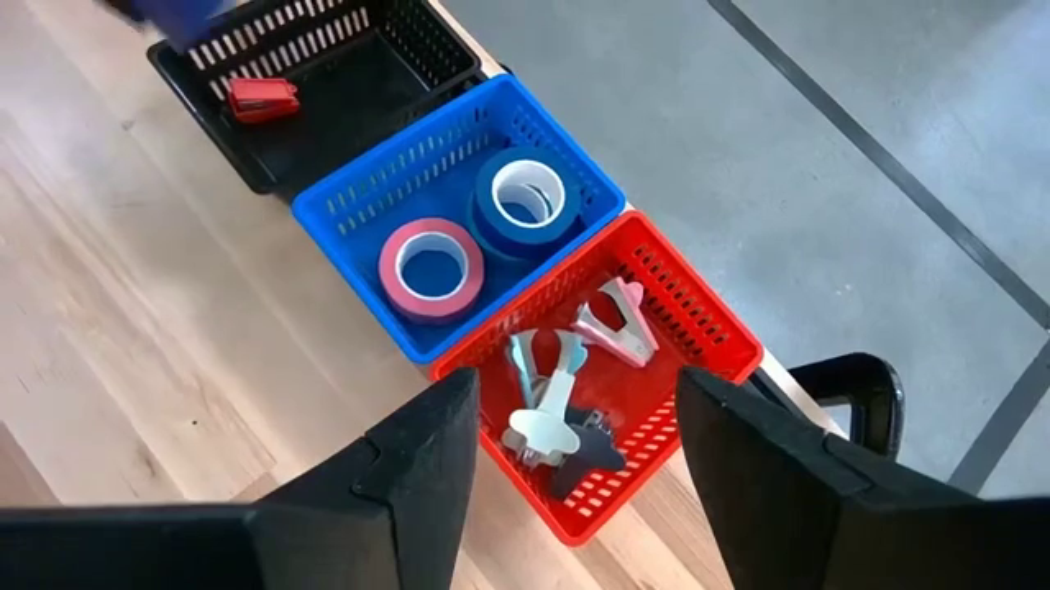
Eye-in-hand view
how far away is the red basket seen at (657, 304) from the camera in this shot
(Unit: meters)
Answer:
0.33 meters
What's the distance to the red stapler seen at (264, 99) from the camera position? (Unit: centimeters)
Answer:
33 centimeters
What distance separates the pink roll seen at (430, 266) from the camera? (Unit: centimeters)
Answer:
33 centimeters
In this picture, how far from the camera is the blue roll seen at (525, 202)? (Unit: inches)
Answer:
13 inches
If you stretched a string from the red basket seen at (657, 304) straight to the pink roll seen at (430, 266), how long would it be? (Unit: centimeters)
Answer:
14 centimeters
